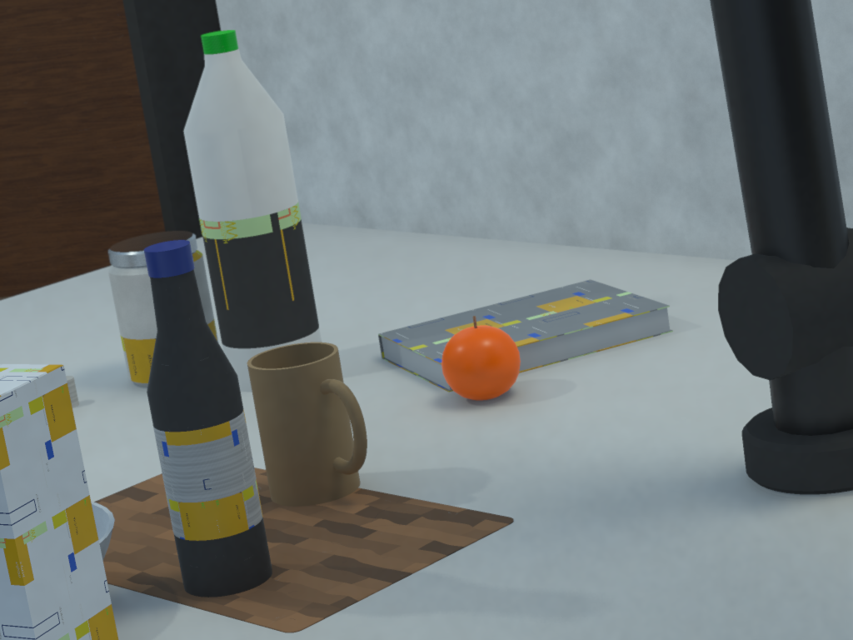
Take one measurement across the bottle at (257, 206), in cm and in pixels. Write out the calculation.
True size: about 8.7 cm
Endpoints: (199, 217), (297, 200)
Apparent size = sqrt((297 - 199)^2 + (217 - 200)^2) = 99 px
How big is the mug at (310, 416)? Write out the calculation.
True size: about 12.3 cm
Endpoints: (297, 343), (325, 501)
Apparent size = sqrt((325 - 297)^2 + (501 - 343)^2) = 160 px
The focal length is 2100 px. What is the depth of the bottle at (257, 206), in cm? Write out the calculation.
Distance = focal length * true size / apparent size = 2100 * 8.7 / 99 = 184.5 cm
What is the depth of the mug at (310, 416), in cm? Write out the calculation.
Distance = focal length * true size / apparent size = 2100 * 12.3 / 160 = 161.4 cm
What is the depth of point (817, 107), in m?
1.374
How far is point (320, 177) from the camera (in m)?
2.502
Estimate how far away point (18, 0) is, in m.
5.199
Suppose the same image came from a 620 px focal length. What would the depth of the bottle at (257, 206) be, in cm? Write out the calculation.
Distance = focal length * true size / apparent size = 620 * 8.7 / 99 = 54.5 cm
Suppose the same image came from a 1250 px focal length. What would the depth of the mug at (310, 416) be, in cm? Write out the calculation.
Distance = focal length * true size / apparent size = 1250 * 12.3 / 160 = 96.1 cm
